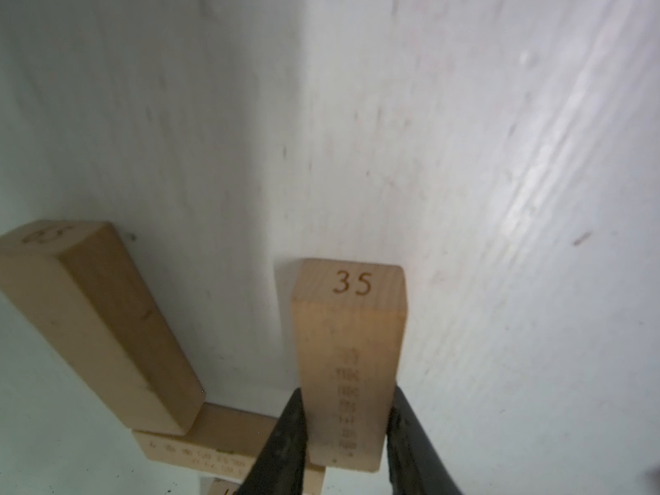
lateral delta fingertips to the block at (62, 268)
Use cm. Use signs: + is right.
-6
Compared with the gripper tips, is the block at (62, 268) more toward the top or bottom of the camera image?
top
